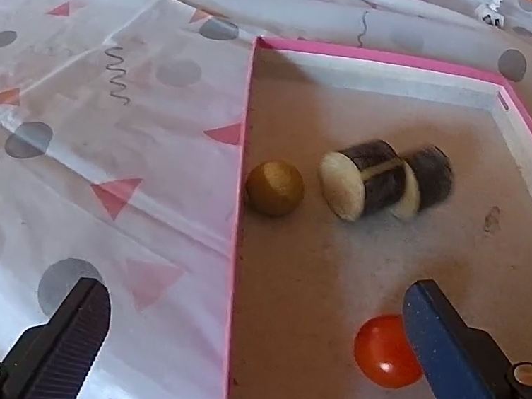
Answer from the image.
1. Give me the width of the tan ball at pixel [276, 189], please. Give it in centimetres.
2.6 cm.
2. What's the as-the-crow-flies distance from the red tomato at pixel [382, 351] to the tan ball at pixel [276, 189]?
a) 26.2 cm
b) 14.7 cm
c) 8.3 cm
c
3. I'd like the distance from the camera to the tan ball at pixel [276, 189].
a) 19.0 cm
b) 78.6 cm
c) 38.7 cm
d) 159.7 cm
a
